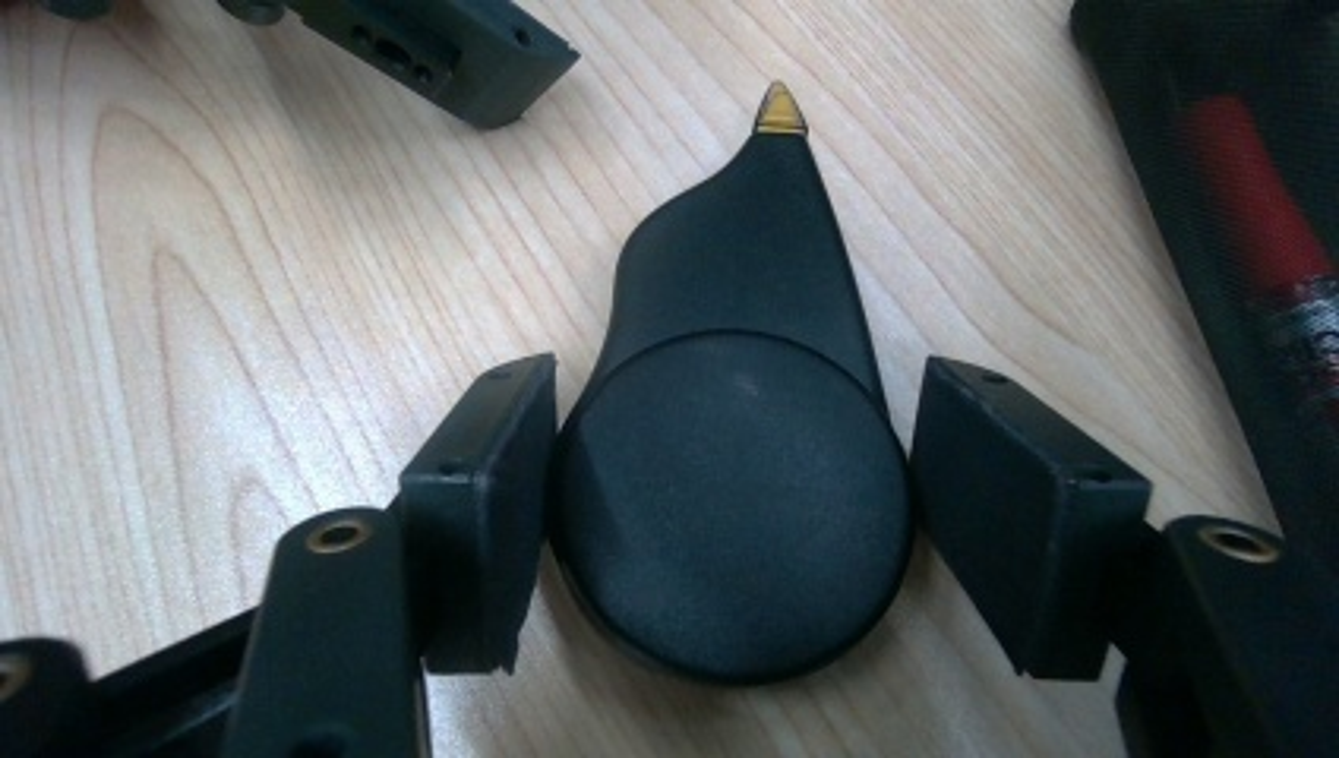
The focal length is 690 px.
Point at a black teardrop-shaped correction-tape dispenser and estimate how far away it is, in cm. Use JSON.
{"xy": [731, 513], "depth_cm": 7.7}
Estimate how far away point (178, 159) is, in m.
0.132
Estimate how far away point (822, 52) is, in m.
0.142
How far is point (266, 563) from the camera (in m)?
0.103
